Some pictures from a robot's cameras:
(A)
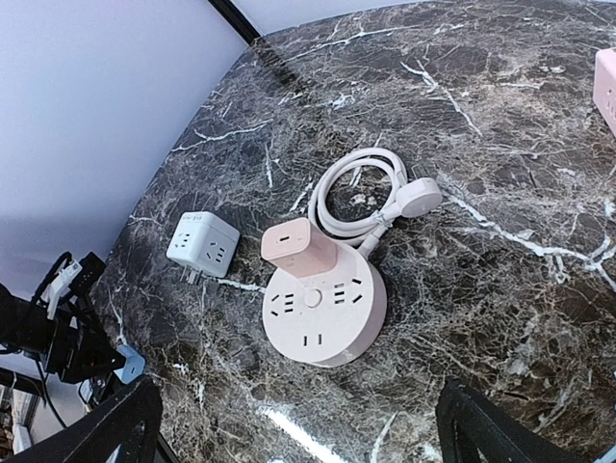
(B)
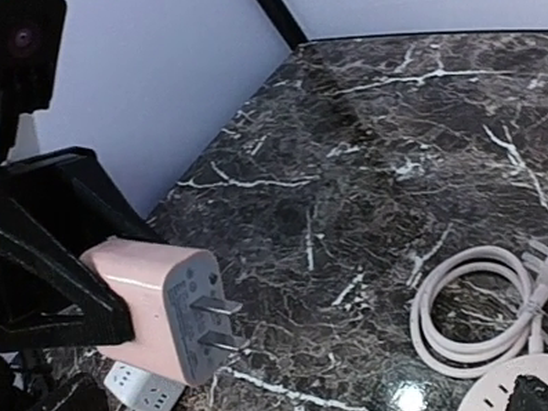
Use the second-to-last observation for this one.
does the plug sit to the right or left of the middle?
left

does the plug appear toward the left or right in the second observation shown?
left

